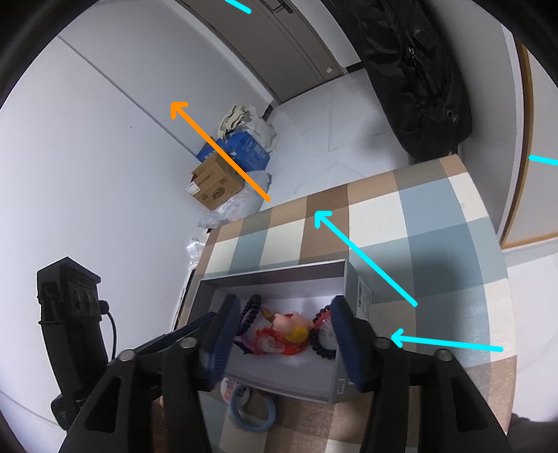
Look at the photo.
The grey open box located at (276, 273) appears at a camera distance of 18 cm.
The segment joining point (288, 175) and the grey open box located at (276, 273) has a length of 109 cm.
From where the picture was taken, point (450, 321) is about 12 cm away.
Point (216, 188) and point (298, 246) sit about 97 cm from each other.
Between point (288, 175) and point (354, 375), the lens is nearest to point (354, 375).
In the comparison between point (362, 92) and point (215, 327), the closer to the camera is point (215, 327).
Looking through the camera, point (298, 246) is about 27 cm away.
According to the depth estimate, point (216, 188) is 114 cm from the camera.
